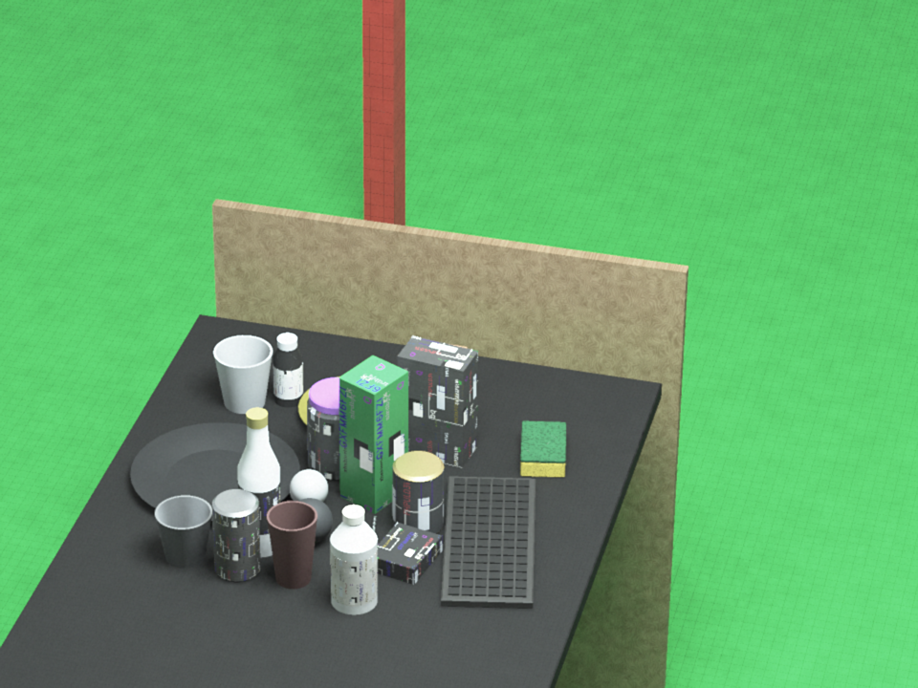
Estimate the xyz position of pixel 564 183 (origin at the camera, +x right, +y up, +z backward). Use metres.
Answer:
(0.233, 0.353, -7.310)

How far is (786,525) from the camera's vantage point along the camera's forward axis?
6256mm

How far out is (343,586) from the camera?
15.237ft

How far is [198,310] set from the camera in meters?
6.87

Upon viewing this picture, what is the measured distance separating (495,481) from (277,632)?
461 mm

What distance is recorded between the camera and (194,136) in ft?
24.51

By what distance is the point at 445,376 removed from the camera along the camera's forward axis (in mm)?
4890

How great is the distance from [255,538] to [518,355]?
2.600 ft

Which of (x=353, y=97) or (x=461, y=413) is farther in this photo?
(x=353, y=97)

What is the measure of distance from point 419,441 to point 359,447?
0.563ft

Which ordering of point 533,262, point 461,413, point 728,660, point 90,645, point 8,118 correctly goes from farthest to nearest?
point 8,118 > point 728,660 > point 533,262 > point 461,413 > point 90,645

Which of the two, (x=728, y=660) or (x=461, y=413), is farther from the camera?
(x=728, y=660)

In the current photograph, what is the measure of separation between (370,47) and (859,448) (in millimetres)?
1262

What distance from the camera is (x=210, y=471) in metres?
4.95

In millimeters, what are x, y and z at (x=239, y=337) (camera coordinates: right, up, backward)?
(-337, 10, -5093)

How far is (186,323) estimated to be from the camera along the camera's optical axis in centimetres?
682.2

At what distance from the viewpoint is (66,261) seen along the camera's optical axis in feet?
23.03
